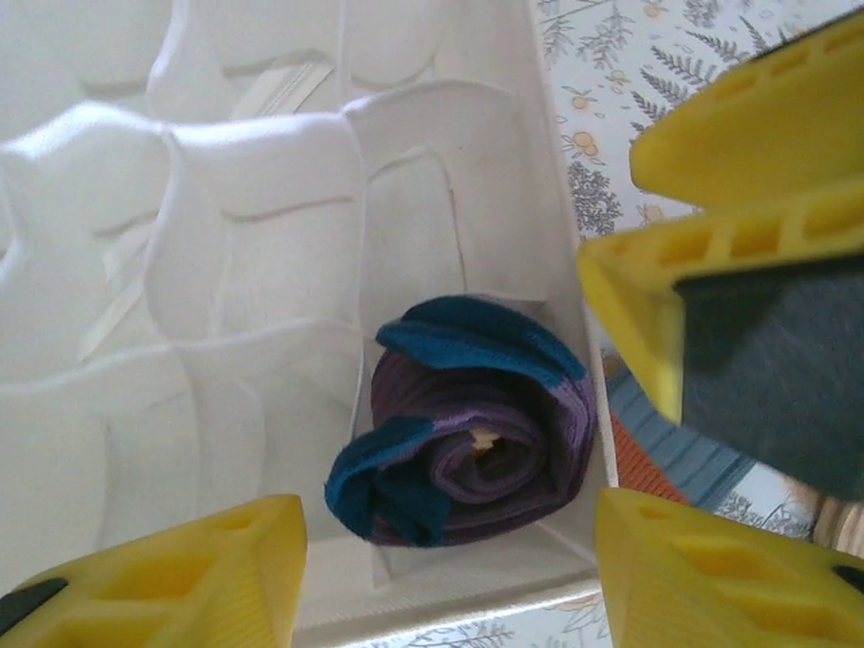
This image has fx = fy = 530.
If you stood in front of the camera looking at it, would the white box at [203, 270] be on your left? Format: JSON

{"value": "no"}

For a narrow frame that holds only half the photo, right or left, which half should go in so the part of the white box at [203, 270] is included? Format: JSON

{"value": "left"}

